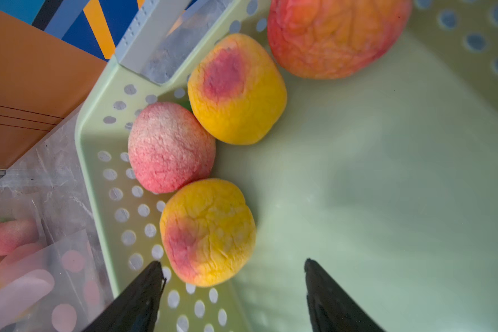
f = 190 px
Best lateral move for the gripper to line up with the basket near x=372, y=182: right.
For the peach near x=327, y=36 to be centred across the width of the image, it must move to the left.
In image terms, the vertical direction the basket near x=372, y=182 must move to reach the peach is up.
